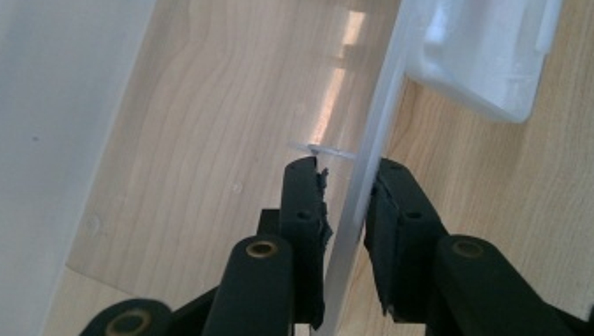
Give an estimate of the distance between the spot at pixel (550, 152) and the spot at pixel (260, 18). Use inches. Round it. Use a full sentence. The real-world distance between the spot at pixel (550, 152) and the spot at pixel (260, 18) is approximately 7 in.
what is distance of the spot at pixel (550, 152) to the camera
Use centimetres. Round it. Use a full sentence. The distance between the lens and the spot at pixel (550, 152) is 17 cm.
